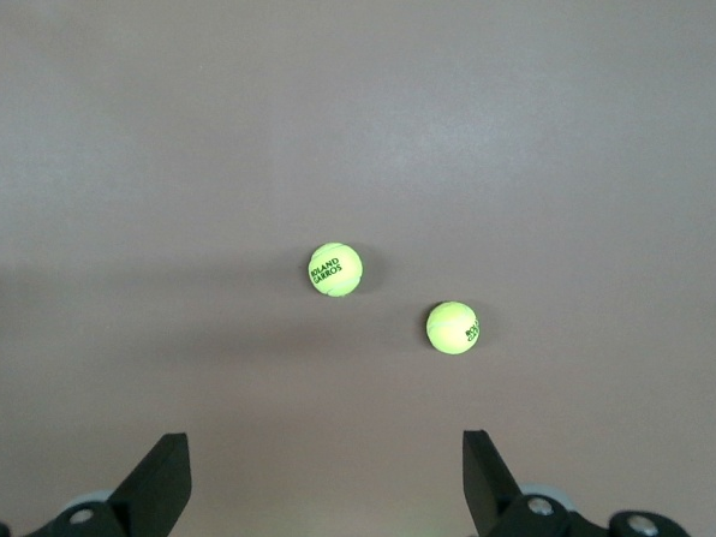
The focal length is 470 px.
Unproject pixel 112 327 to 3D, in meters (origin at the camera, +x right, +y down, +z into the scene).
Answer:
(-0.353, 0.085, 0.663)

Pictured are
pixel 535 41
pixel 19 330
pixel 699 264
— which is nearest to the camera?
pixel 535 41

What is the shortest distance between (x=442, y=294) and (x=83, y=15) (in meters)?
0.591

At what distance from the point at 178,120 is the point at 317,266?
266 mm

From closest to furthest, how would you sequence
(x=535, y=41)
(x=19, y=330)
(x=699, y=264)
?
(x=535, y=41) → (x=699, y=264) → (x=19, y=330)

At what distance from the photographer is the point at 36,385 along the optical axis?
26.85 inches

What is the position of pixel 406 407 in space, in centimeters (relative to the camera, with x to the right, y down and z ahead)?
(7.1, 20.2, 67.3)

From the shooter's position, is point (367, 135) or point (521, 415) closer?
point (367, 135)

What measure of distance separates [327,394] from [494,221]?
33.8 cm

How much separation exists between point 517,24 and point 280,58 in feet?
0.982

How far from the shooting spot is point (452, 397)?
66.8 centimetres

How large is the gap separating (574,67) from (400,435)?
0.550 m

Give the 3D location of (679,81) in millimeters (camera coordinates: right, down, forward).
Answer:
(405, -236, 582)

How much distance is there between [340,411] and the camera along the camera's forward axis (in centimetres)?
67.7

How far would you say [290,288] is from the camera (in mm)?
646

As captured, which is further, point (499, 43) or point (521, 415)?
point (521, 415)

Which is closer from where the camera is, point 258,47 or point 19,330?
point 258,47

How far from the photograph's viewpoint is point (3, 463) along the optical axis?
0.707 metres

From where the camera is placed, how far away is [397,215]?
624 millimetres

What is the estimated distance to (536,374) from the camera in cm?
65.8

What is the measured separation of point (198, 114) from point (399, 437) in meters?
0.530

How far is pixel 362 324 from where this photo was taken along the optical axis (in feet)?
2.141

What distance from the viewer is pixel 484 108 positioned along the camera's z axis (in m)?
0.595
